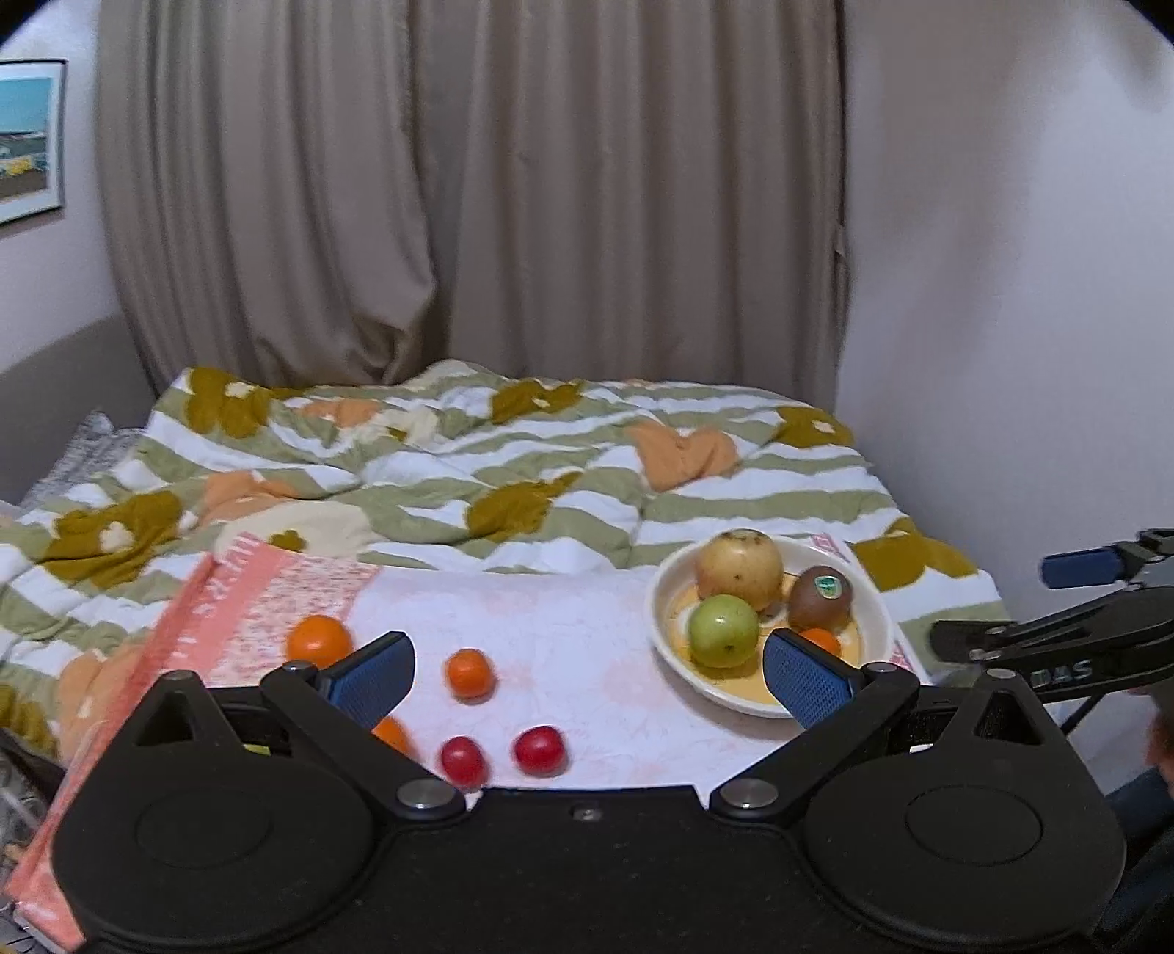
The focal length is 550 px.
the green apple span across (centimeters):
5.0
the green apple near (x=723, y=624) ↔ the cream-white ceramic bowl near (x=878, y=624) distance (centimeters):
14.0
